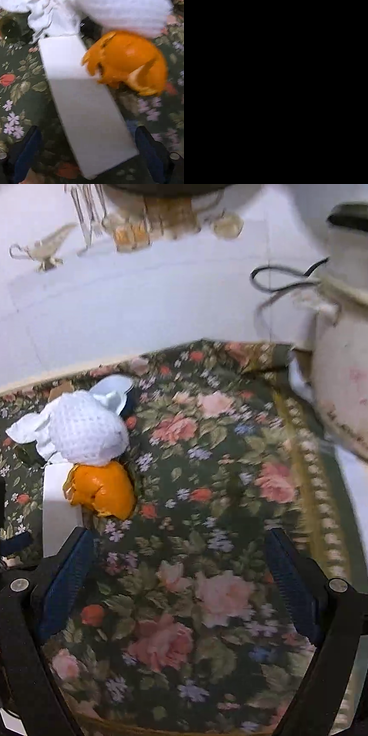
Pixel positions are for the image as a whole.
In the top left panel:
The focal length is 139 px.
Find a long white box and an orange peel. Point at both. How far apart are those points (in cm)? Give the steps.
Long white box: pixel (85, 104), depth: about 11.9 cm
Orange peel: pixel (129, 61), depth: about 11.2 cm
Gap across the image: about 5.2 cm
Depth gap = 11.9 - 11.2 = 0.7 cm
Total distance = sqrt(gap across the image^2 + depth gap^2) = sqrt(5.2^2 + 0.7^2) = 5.2 cm
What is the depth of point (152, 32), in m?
0.10
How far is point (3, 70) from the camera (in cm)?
14.7
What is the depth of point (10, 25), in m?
0.13
